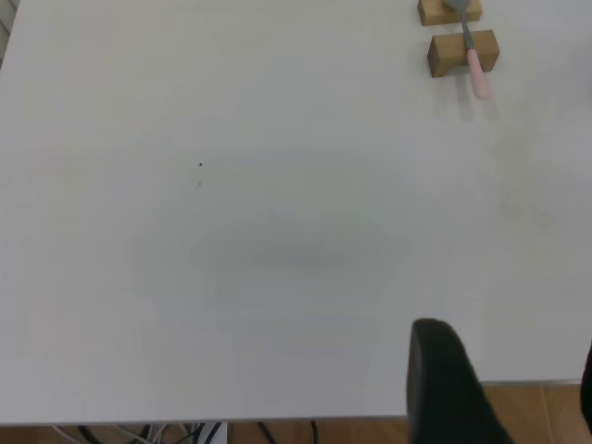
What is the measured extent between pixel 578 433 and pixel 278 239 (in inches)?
41.54

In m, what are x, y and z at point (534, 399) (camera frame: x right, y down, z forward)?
(0.525, 0.390, 1.273)

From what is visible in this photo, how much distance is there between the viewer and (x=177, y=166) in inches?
21.41

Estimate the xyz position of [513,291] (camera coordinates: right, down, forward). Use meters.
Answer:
(0.180, 0.058, 0.478)

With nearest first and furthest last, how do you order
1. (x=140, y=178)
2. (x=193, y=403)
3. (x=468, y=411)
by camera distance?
(x=468, y=411), (x=193, y=403), (x=140, y=178)

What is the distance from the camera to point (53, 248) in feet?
1.67

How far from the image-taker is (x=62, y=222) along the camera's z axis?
20.51 inches

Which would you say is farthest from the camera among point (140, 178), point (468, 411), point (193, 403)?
point (140, 178)

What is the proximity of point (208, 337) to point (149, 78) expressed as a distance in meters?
0.28

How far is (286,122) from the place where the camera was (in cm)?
56.3

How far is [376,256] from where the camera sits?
1.627 ft

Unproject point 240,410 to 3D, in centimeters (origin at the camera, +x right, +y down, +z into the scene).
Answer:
(-4.2, 14.5, 44.4)

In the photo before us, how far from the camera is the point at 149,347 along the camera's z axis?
1.535 feet

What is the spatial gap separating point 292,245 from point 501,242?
18.0 cm

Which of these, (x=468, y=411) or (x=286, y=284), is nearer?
(x=468, y=411)

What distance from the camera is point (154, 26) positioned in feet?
2.04

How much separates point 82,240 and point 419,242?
0.29 metres

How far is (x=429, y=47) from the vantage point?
0.60m

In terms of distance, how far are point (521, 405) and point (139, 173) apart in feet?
3.50

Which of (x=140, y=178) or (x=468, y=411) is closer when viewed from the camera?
(x=468, y=411)

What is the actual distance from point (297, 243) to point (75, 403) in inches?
8.54

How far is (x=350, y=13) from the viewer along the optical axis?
0.62m
